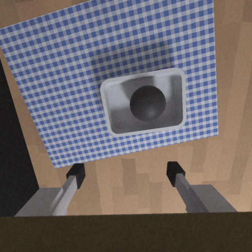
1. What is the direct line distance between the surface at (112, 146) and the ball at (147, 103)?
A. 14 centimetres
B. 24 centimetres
A
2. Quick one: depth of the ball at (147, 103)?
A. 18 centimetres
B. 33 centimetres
A
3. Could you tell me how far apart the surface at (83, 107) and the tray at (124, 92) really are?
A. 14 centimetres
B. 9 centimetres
B
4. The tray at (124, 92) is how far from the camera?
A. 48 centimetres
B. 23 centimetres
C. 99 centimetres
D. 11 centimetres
B
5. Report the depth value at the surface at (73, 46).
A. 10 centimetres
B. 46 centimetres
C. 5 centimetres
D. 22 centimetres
D
